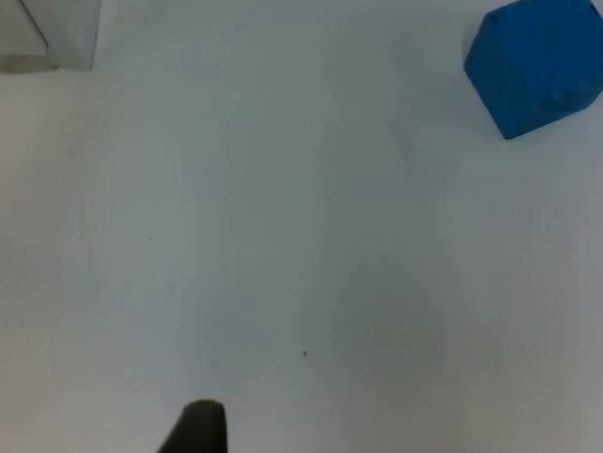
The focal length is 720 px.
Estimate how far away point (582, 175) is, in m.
0.379
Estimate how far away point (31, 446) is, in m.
0.357
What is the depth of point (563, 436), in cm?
34.3
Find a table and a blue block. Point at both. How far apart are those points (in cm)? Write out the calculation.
Table: pixel (271, 259), depth ≈ 37.6 cm
Blue block: pixel (545, 59), depth ≈ 34.5 cm
Offset across the image ≈ 15.9 cm
Depth offset = 37.6 - 34.5 = 3.1 cm
Total distance = √(offset across the image² + depth offset²) = √(15.9² + 3.1²) = 16.2 cm
